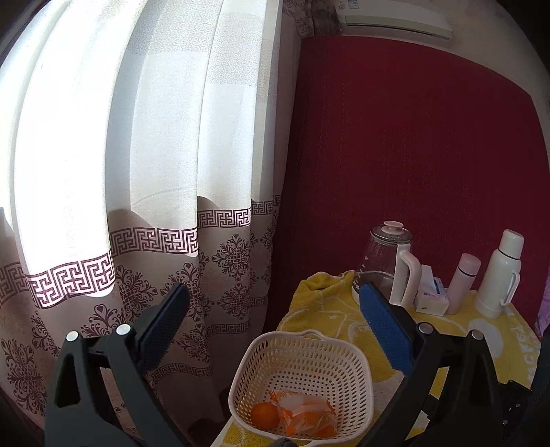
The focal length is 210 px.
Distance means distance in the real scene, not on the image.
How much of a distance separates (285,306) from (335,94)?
3.635 feet

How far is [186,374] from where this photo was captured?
1.533 ft

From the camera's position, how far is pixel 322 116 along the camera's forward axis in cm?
91.3

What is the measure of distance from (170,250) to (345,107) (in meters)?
0.962

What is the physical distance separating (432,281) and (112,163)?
778 millimetres

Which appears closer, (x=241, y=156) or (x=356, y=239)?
(x=241, y=156)

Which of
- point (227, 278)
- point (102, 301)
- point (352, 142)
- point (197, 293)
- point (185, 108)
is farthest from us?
point (352, 142)

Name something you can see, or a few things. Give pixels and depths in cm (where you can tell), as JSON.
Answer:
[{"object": "basket", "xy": [301, 374], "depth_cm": 27.1}, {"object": "plastic bag", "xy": [306, 416]}]

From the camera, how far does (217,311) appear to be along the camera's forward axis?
2.102 feet

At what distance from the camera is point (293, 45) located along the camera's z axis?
808 mm

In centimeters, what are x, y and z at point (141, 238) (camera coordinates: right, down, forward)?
(-25.8, 2.7, 35.9)

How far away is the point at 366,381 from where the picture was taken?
0.637 feet

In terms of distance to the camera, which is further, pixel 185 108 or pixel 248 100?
pixel 248 100

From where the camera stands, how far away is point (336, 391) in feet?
0.756

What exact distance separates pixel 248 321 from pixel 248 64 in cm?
83.3

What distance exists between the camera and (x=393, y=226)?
0.419 m

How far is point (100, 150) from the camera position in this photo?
0.200m

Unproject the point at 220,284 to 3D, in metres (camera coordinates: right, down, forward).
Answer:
(-0.161, 0.181, 0.617)
